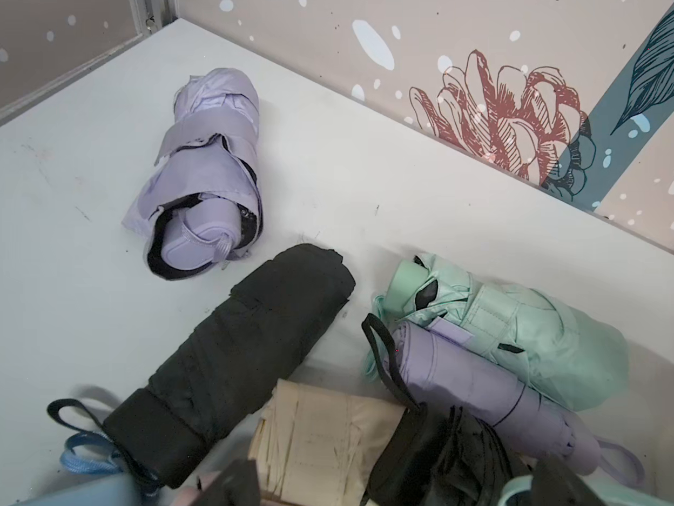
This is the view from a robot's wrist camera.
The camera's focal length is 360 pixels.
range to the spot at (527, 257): 37.0 centimeters
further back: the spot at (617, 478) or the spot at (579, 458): the spot at (617, 478)
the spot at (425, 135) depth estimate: 45.4 centimeters
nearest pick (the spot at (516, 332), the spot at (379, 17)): the spot at (516, 332)
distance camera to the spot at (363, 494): 19.0 centimeters
